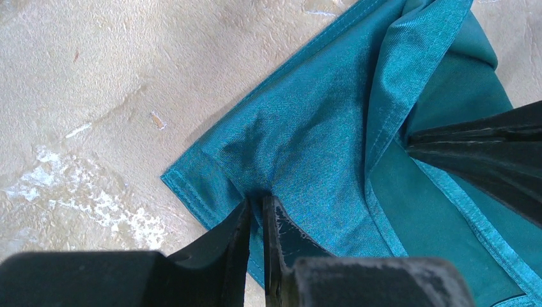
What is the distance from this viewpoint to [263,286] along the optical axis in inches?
6.27

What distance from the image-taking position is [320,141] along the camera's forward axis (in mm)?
149

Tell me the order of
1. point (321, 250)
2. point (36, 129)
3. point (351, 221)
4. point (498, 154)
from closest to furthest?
1. point (321, 250)
2. point (498, 154)
3. point (36, 129)
4. point (351, 221)

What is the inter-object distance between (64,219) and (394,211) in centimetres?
18.0

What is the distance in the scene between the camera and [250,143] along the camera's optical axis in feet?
0.46

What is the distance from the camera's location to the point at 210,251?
0.08 metres

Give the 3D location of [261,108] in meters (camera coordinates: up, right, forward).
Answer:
(0.024, -0.007, 0.137)

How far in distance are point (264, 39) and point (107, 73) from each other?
77mm

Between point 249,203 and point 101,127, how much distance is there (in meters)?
0.08

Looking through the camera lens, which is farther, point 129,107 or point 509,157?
point 129,107

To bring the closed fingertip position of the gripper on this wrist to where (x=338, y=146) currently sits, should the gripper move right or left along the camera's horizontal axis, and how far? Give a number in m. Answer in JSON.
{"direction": "right", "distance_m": 0.043}

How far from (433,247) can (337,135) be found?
9.9cm

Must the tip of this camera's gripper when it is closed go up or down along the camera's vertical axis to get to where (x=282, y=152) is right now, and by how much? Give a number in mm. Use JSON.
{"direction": "up", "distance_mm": 27}

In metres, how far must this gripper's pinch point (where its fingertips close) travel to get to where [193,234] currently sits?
0.04

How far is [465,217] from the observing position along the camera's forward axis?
6.86 inches

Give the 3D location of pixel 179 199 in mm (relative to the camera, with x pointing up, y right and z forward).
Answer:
(-23, -50, 144)

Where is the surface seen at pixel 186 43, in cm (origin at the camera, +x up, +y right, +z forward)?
(5.5, -4.3, 13.3)

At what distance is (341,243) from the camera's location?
0.535ft

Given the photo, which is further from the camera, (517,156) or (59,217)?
(59,217)

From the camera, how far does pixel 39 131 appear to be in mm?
127

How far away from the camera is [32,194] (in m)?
0.13

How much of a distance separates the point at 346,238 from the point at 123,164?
0.424 ft

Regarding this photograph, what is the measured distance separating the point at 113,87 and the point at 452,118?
18.3 cm

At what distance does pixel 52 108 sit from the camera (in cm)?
12.7

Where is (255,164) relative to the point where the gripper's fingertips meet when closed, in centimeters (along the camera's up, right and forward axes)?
(2.1, -0.3, -0.5)

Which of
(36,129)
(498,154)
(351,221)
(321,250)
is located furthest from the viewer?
(351,221)

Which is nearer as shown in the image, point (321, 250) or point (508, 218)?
point (321, 250)
